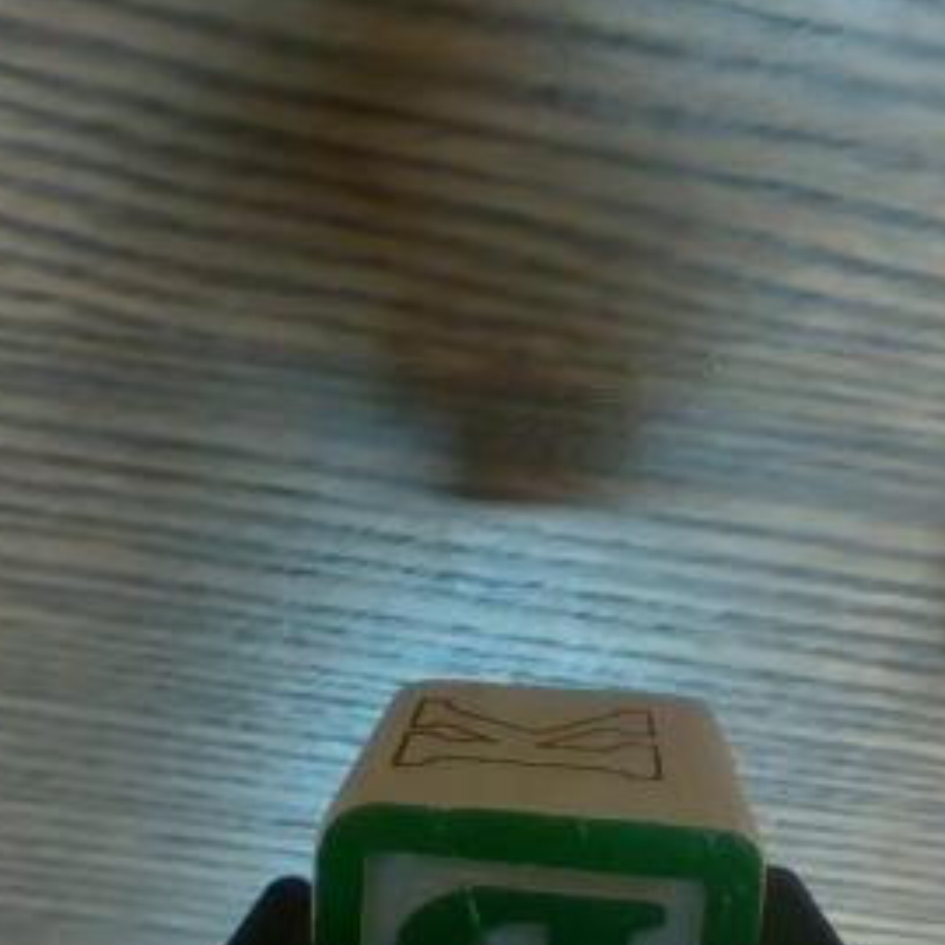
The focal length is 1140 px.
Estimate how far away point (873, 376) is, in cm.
12.7
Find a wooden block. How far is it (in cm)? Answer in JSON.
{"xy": [544, 869], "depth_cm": 7.8}
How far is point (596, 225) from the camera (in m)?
0.121
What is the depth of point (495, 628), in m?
0.141
